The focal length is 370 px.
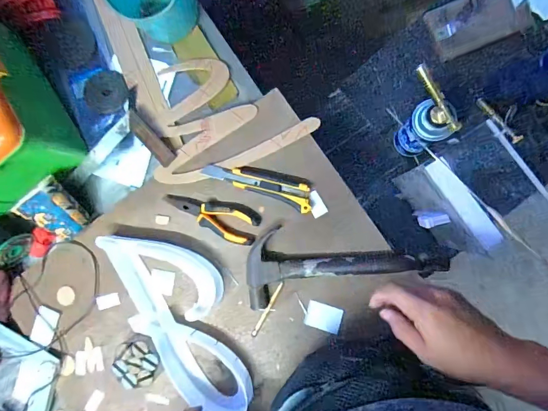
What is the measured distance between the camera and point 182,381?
0.568 meters

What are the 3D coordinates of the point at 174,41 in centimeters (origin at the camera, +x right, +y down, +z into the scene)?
(-17.3, -28.5, 63.8)

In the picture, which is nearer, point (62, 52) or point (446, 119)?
point (446, 119)

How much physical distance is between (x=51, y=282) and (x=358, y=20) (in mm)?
763

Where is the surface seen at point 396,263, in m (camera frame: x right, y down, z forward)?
(0.176, 0.083, 0.528)

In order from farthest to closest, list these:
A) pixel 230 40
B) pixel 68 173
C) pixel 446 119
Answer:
pixel 230 40, pixel 68 173, pixel 446 119

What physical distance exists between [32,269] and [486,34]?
0.944 m

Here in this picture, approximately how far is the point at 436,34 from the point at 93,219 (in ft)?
2.398

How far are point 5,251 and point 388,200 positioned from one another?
2.315 feet

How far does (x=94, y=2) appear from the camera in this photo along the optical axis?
64.8 cm

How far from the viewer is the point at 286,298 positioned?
576mm

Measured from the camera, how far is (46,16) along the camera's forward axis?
641 mm

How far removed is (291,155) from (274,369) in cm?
33.5

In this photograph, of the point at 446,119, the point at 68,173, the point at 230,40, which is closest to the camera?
the point at 446,119

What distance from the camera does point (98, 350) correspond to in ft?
2.028

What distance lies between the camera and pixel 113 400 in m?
0.621

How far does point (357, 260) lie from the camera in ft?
1.771

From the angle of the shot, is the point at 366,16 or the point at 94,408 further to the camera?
the point at 366,16

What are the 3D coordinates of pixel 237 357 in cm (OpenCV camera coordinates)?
(-5.7, 24.0, 58.2)

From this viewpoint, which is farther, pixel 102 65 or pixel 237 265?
pixel 102 65

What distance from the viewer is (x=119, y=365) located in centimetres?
55.0

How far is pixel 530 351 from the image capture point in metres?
0.346

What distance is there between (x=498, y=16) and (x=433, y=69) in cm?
14.1
